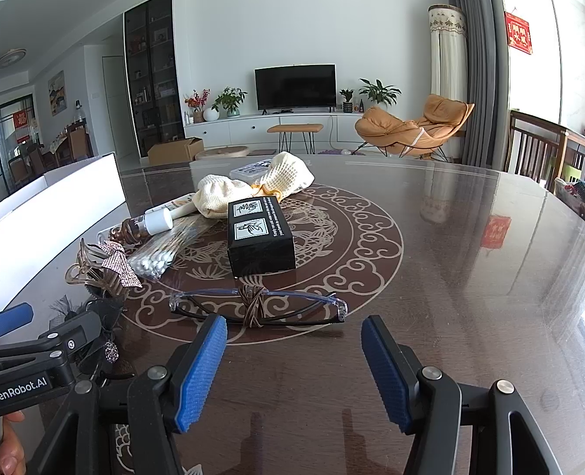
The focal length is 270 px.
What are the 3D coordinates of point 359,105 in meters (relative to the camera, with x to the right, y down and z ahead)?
(0.738, -1.466, 2.652)

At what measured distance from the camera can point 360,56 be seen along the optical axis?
2374 mm

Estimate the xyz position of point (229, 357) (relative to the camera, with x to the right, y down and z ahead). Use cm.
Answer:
(-4.3, 8.2, 16.8)

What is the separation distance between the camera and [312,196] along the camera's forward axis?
1.302 ft

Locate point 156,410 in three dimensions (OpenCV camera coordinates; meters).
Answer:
(-0.037, 0.046, 0.054)

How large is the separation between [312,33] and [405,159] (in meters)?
2.715

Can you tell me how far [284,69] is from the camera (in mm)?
2549

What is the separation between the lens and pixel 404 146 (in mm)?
1651

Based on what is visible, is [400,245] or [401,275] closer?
[401,275]

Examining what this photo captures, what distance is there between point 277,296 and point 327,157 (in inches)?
17.77

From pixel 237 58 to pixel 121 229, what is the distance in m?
3.119

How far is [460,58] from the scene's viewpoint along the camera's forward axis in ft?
5.989

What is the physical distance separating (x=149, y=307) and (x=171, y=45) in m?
3.633

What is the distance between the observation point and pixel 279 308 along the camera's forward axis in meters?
0.208

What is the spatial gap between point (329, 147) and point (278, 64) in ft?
3.751

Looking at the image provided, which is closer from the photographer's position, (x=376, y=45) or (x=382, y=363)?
(x=382, y=363)

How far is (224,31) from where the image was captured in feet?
7.897

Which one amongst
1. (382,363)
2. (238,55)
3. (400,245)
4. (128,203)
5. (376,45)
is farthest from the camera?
(238,55)

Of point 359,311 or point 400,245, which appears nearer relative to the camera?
point 359,311

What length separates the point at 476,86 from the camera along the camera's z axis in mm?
1780

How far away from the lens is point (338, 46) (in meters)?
2.355

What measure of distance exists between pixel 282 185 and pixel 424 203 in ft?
0.696

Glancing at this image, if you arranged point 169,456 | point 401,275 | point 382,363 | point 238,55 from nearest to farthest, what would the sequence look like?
point 169,456, point 382,363, point 401,275, point 238,55
